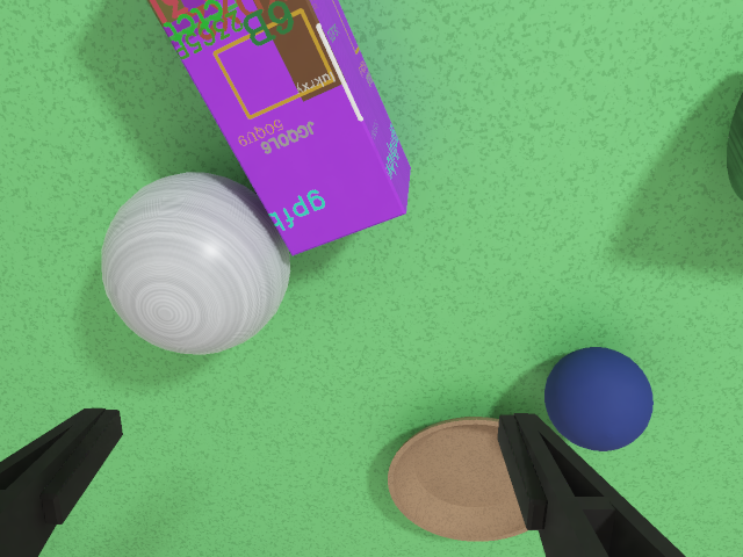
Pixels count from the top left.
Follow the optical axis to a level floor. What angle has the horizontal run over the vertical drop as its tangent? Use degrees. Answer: 31 degrees
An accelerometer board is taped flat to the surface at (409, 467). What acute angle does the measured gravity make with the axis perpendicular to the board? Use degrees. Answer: 36 degrees
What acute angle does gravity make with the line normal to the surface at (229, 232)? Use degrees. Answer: 62 degrees
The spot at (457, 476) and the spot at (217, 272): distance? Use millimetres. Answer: 181 millimetres
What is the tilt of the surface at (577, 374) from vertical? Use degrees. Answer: 15 degrees
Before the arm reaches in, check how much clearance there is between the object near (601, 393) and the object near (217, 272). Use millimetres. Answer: 116 millimetres
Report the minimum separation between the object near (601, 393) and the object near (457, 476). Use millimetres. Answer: 16 millimetres
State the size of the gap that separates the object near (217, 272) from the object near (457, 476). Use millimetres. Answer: 96 millimetres
